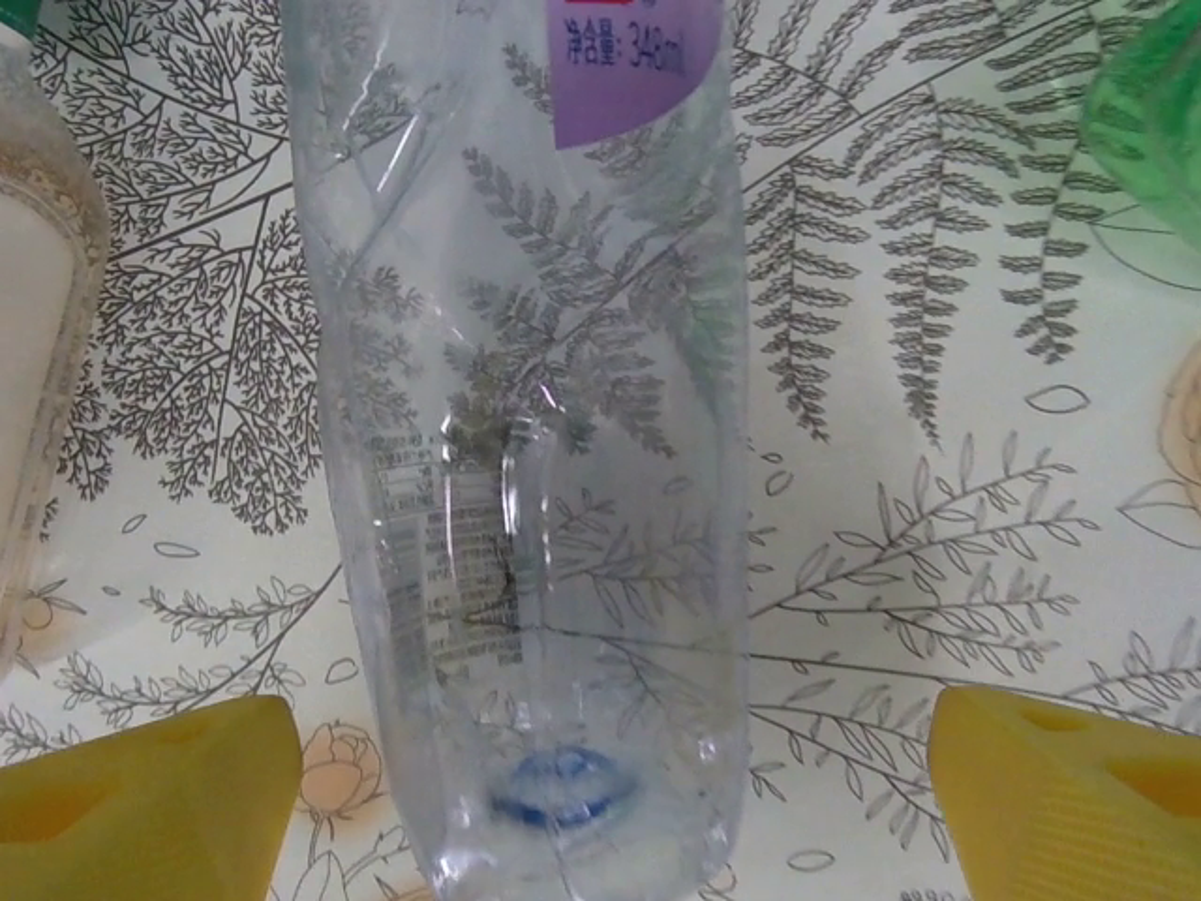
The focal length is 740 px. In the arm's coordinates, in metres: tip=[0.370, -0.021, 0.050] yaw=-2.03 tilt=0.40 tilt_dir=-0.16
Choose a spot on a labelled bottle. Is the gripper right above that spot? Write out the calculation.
Labelled bottle: at (518, 198)
Spot straight below the gripper: (637, 642)
Error right in the picture ≈ -0.019 m
Error up in the picture ≈ 0.077 m
Picture right, in the arm's axes = (cos(yaw), sin(yaw)) = (cos(-2.03), sin(-2.03)) = (-0.443, -0.896)
Picture up, in the arm's axes = (-sin(yaw), cos(yaw)) = (0.896, -0.443)
Move = error right × picture right + error up × picture up = -0.019 × (-0.443, -0.896) + 0.077 × (0.896, -0.443) = (0.077, -0.017) m
Target = tip + move = (0.370, -0.021) + (0.077, -0.017) = (0.447, -0.038) m
Length of the move = √(0.077² + (-0.017)²) = 0.079 m
Lined up (within 0.02 m)? 0.079 ≥ 0.02, so no
